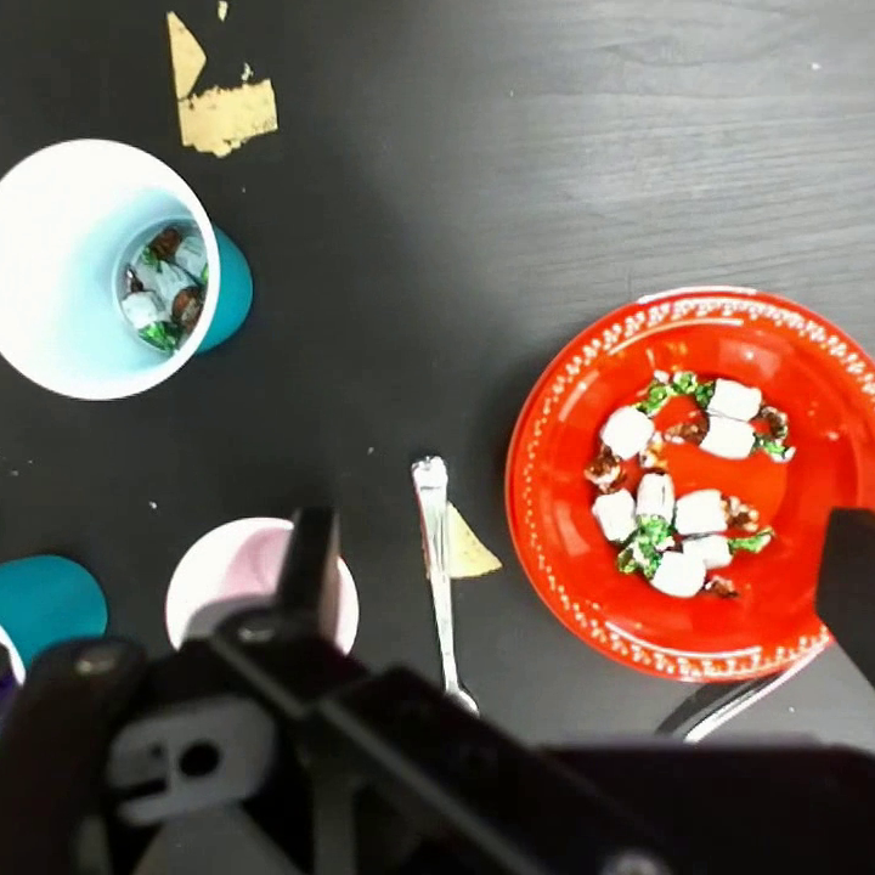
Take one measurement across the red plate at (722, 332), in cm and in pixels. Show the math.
True size ~ 17.4 cm
Edge pixels: (585, 640), (826, 321)
Apparent size = sqrt((826 - 585)**2 + (640 - 321)**2) = 400 px
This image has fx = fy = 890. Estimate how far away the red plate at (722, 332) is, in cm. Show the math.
Distance = focal length * true size / apparent size = 890 * 17.4 / 400 = 38.7 cm
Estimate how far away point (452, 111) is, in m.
0.43
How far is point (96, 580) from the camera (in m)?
0.47
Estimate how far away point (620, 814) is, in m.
0.08
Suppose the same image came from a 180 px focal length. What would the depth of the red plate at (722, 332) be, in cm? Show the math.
Distance = focal length * true size / apparent size = 180 * 17.4 / 400 = 7.8 cm
